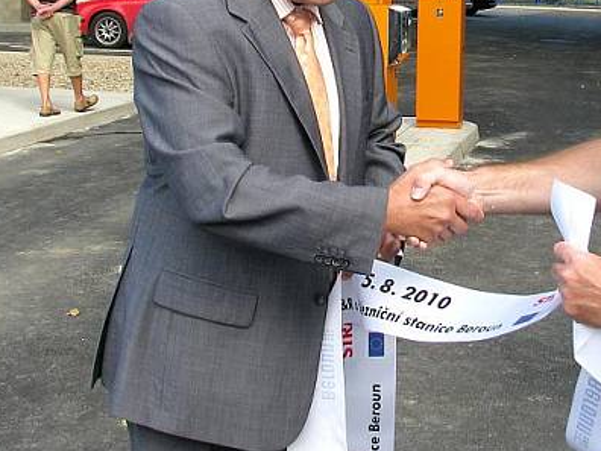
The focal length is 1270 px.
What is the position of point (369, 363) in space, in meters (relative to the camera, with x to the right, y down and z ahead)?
(0.15, 0.31, 2.85)

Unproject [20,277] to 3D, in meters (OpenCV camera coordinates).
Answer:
(-1.53, 0.28, 7.21)

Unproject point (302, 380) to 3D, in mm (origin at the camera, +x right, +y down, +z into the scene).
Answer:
(6, 314, 2622)

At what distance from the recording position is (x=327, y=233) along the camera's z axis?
234 cm

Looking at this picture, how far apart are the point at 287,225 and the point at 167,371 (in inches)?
16.9

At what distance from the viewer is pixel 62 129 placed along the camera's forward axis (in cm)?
1308

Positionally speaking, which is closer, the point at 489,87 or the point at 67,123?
the point at 67,123

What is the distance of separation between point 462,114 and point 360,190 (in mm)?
11422

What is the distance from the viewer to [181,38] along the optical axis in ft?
7.99

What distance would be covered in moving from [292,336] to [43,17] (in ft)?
37.0

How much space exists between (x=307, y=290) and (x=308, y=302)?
0.09ft

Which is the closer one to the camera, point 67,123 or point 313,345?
point 313,345

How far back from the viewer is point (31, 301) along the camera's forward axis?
264 inches

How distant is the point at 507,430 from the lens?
15.9ft

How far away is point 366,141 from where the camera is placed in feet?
9.58

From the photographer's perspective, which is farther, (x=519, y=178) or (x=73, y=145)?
(x=73, y=145)

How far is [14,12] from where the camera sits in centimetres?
3104

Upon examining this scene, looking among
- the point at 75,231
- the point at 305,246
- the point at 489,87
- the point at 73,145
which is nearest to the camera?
the point at 305,246

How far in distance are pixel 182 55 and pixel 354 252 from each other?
49cm

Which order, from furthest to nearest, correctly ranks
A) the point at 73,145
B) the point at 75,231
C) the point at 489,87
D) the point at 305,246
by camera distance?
the point at 489,87, the point at 73,145, the point at 75,231, the point at 305,246

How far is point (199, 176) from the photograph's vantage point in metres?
2.33

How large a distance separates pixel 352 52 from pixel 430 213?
1.51 ft

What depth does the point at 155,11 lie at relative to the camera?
8.14 ft
